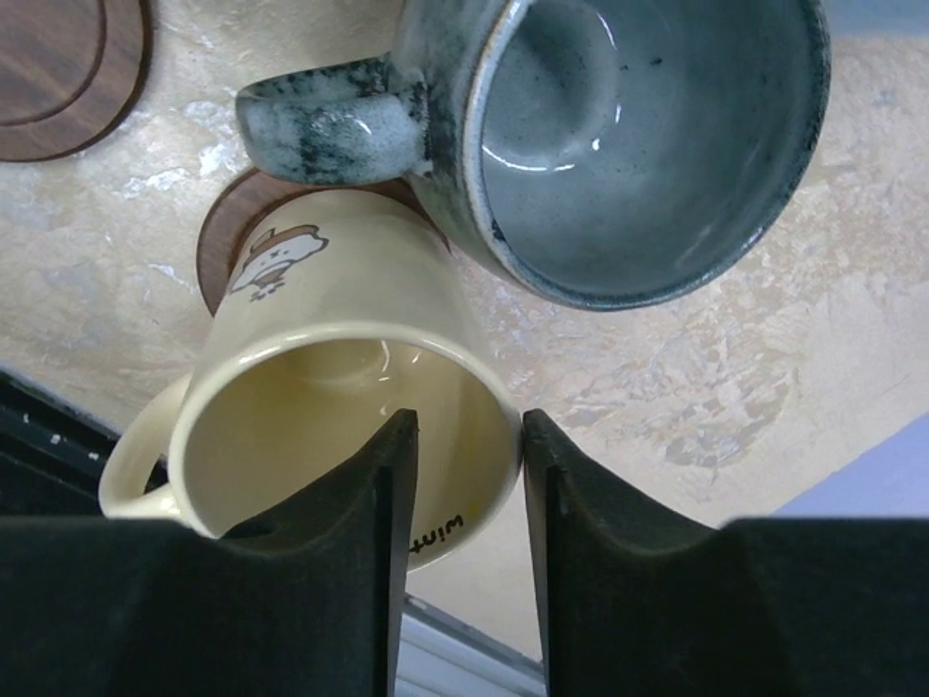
Measured from the fingertips, the grey-blue glazed mug at (604, 148) is 105 mm away.
In the gripper's forward direction, the gap from the tips to the dark brown round wooden coaster at (76, 57) measures 81 mm.
The straight-line distance between the gripper tips and the pale yellow ceramic mug at (343, 325) is 51 mm.
Relative to the jaws, the side-to-side position of the dark brown round wooden coaster at (76, 57) is 109 mm to the left.
